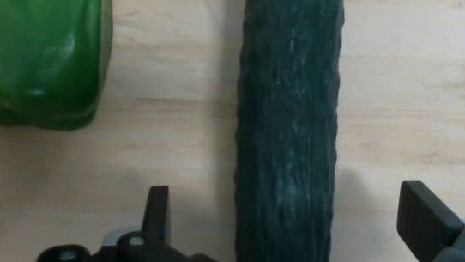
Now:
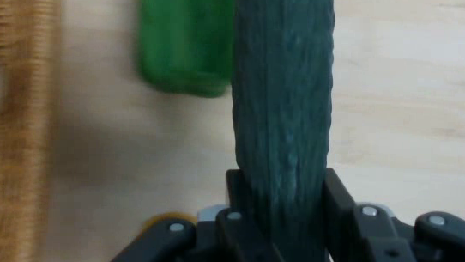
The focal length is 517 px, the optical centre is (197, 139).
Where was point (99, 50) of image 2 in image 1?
out of view
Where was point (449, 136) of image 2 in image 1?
[431, 158]
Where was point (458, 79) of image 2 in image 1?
[436, 74]
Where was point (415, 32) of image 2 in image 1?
[370, 9]
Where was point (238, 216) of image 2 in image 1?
on the gripper
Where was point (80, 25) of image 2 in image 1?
out of view
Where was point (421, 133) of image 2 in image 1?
[389, 157]
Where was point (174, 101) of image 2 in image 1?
[11, 129]
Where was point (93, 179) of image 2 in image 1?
out of view
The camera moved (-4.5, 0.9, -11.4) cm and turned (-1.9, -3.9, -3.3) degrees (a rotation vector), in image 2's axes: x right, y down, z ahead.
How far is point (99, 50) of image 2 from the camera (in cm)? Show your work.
Same point in image 1: out of view, so can't triangulate
Depth by eye ≈ 33.0 cm
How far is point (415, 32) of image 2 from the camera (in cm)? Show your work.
Same point in image 1: (370, 9)
Lens distortion: small
With the camera's turn undone = (370, 9) rotated by (1.9, 3.9, 3.3) degrees = (420, -1)
Disparity in y = -1 - 32 = -33 px
Pixels from centre = -1 - 139 = -140 px
Depth = (focal length * move down - pixels from centre * move ahead) / disparity = (517 * 0.9 - (-140) * (-11.4)) / (-33) = (465.3 - 1596) / (-33) = -1130.7 / (-33) = 34.3 cm
